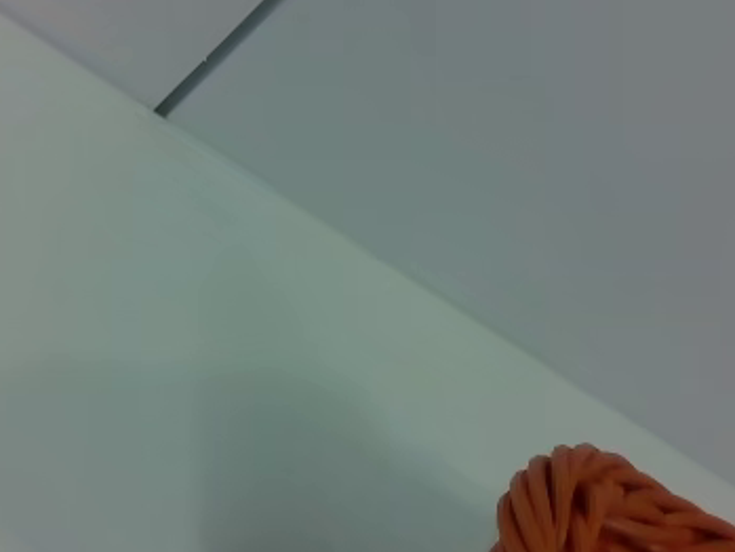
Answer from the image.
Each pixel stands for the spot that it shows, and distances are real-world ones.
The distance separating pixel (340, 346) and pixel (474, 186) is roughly 2.8 inches.
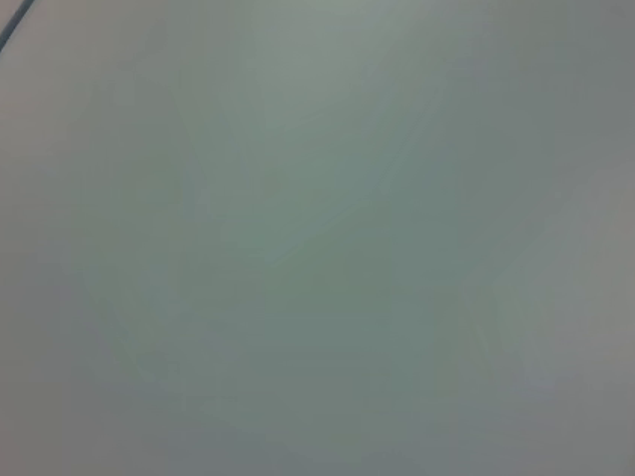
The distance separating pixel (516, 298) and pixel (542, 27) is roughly 6.9 inches.
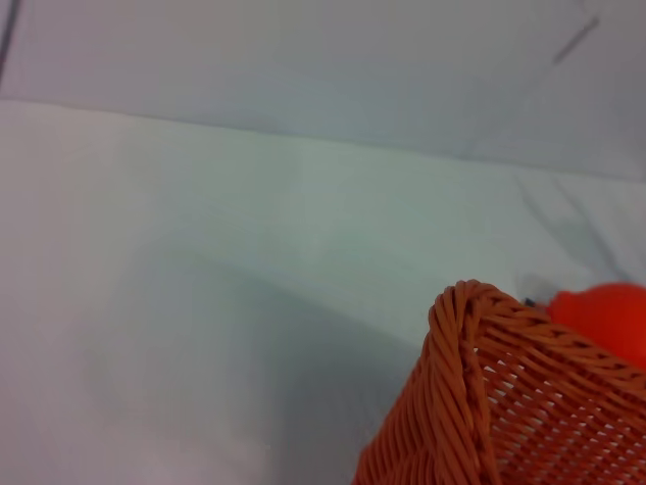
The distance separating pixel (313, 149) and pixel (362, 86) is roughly 2.5 inches.
